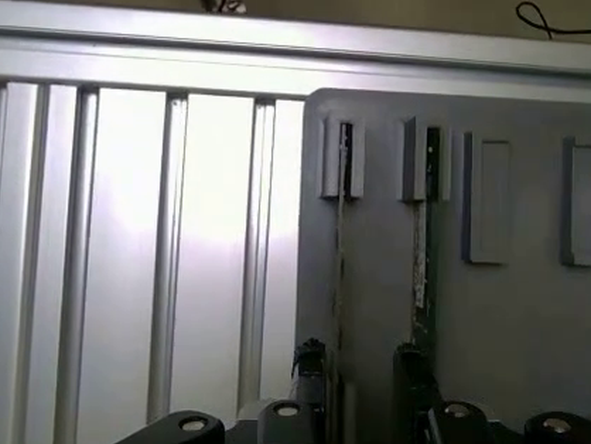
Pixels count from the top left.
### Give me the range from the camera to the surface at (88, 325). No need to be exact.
250 millimetres

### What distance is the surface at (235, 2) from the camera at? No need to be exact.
719 millimetres

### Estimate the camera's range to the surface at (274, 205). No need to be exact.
254 millimetres

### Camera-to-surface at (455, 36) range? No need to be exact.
257 millimetres

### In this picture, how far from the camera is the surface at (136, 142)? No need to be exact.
252 millimetres

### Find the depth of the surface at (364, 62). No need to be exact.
260 millimetres

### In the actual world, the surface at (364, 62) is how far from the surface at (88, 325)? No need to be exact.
174 millimetres

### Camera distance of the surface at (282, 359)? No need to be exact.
253 millimetres

